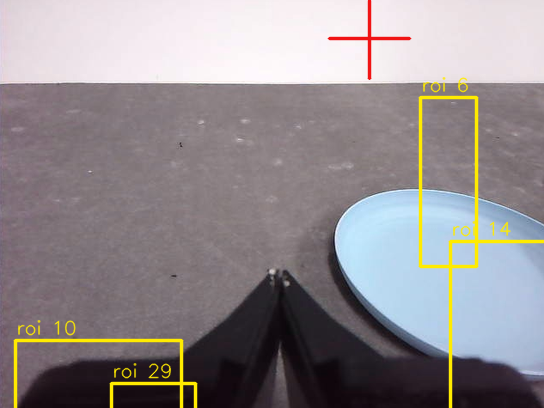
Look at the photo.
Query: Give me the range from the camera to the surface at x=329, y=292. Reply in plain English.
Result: The camera sees the surface at x=329, y=292 at a depth of 0.295 m.
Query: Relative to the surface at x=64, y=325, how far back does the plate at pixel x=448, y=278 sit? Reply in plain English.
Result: The depth gap between the surface at x=64, y=325 and the farther plate at pixel x=448, y=278 is 0.051 m.
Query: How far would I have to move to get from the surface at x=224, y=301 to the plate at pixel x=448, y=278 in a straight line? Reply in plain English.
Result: The segment joining the surface at x=224, y=301 and the plate at pixel x=448, y=278 has a length of 0.177 m.
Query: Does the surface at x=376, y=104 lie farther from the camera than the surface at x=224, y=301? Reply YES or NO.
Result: YES
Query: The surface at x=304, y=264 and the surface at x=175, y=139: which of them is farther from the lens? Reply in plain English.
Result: Checking the surface at x=304, y=264 against the surface at x=175, y=139, the farther from the camera turns out to be the surface at x=175, y=139.
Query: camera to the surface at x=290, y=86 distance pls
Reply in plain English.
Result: From the viewpoint of this photo, the surface at x=290, y=86 is 0.765 m away.
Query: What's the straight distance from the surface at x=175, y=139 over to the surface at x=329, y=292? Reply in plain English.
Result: Between the surface at x=175, y=139 and the surface at x=329, y=292, the distance is 0.322 m.
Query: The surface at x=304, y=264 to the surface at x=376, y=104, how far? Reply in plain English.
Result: Measured point to point, the surface at x=304, y=264 and the surface at x=376, y=104 are 0.463 m apart.
